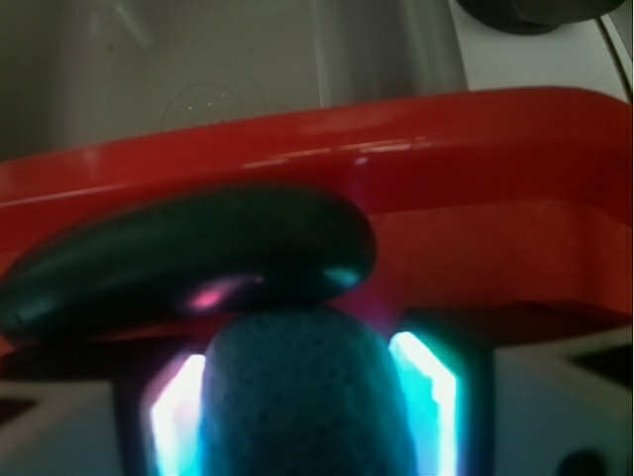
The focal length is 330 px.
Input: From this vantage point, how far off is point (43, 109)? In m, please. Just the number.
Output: 0.138
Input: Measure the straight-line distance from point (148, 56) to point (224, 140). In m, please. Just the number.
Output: 0.121
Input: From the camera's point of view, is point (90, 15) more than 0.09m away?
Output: yep
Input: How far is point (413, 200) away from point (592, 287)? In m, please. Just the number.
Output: 0.042
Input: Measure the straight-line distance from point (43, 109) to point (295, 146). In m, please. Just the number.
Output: 0.147
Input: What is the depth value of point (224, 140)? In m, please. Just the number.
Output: 0.061
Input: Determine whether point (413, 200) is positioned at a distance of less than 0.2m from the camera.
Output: yep
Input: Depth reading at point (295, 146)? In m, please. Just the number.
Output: 0.059
